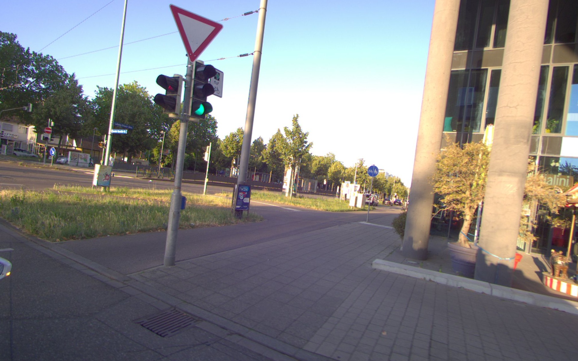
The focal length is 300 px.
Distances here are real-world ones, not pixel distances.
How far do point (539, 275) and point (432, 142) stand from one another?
15.1 ft

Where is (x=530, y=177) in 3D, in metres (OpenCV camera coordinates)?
(5.13, -0.22, 6.33)

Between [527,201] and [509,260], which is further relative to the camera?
[527,201]

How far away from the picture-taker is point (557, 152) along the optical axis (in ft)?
37.3

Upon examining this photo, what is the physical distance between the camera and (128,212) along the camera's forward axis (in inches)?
333

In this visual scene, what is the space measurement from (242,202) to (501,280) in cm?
764

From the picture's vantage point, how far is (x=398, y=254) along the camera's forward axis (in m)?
8.10

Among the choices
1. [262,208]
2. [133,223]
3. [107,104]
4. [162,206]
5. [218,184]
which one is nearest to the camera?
[133,223]

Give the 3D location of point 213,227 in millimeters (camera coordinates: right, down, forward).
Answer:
(-2256, 1105, 8698)

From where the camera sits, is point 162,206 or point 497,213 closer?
point 497,213

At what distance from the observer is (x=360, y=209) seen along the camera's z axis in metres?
28.3

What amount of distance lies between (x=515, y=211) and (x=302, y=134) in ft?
65.0

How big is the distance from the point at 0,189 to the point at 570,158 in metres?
20.9

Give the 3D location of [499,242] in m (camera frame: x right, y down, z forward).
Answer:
(3.88, 0.96, 5.50)

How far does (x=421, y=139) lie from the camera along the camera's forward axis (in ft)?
25.1

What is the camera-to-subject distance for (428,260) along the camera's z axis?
7.79m

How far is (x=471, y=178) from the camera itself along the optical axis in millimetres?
6333

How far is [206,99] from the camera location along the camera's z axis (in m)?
4.68

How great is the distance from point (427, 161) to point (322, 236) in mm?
3712

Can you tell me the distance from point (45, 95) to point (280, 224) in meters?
54.8

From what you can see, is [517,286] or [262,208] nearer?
[517,286]

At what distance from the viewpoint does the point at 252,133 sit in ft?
35.0

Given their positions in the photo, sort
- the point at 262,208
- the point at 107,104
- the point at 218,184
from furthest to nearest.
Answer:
the point at 107,104 > the point at 218,184 > the point at 262,208
